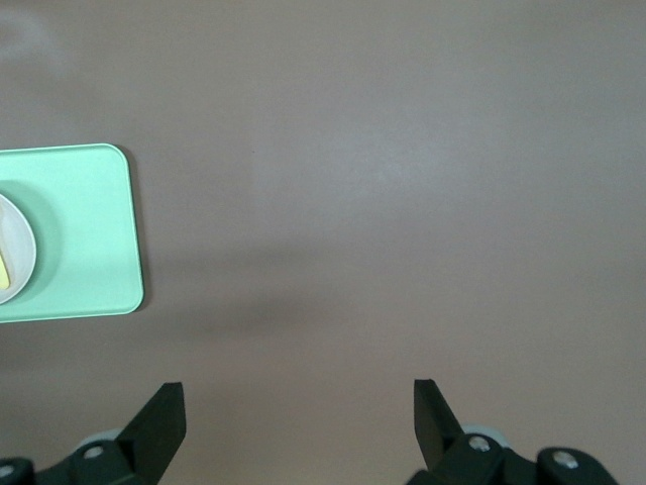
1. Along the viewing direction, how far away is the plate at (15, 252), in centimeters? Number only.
61.0
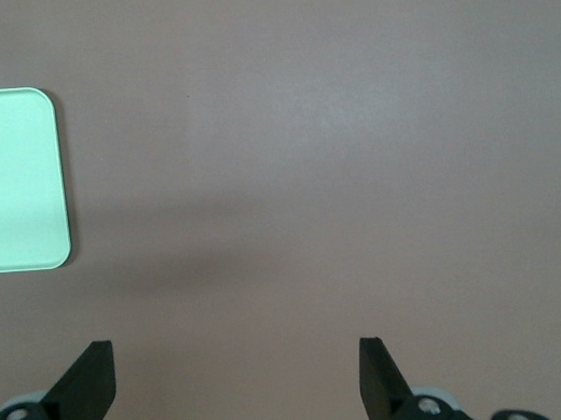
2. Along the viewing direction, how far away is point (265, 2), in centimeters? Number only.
57.3
